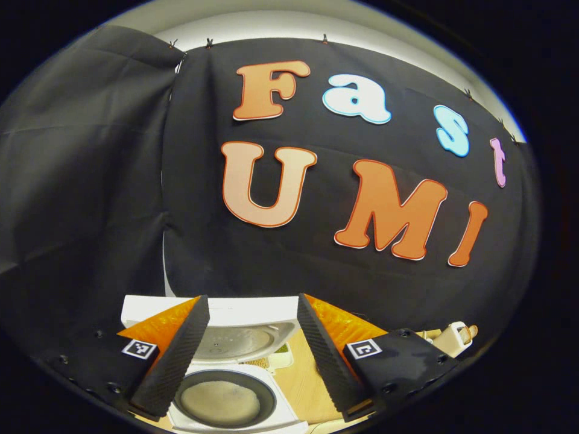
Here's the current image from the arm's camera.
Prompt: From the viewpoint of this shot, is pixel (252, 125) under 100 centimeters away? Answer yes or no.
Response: yes

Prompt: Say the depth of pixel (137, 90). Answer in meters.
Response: Approximately 0.391 meters.

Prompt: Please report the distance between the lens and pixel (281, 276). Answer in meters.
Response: It's about 0.691 meters away.

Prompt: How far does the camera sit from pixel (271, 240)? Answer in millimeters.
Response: Depth: 670 millimeters.

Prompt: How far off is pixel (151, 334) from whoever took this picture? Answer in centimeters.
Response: Pixel (151, 334) sits about 6.7 centimeters away.

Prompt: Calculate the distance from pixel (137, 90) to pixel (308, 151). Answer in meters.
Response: Just about 0.700 meters.

